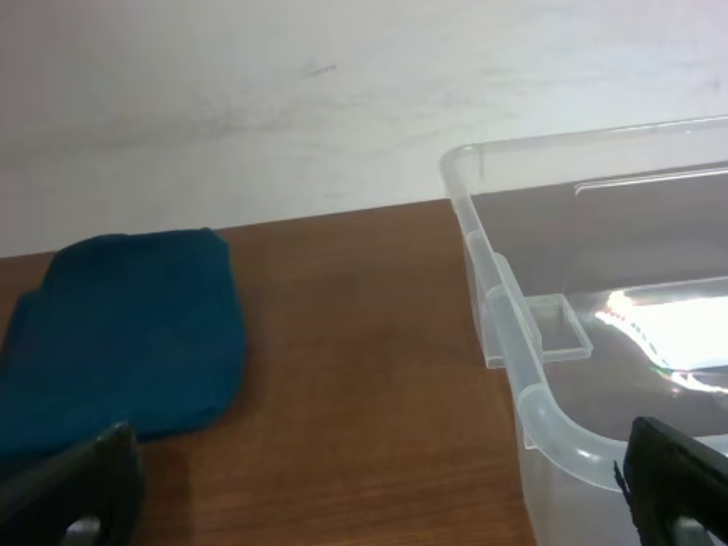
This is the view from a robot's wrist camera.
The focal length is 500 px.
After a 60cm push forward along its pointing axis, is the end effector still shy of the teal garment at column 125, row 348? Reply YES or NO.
NO.
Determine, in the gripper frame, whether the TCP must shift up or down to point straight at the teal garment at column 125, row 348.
Down.
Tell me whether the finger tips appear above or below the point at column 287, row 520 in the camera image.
Above.
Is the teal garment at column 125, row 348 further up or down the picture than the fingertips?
Up.
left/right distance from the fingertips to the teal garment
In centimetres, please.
Left: 19.0cm.
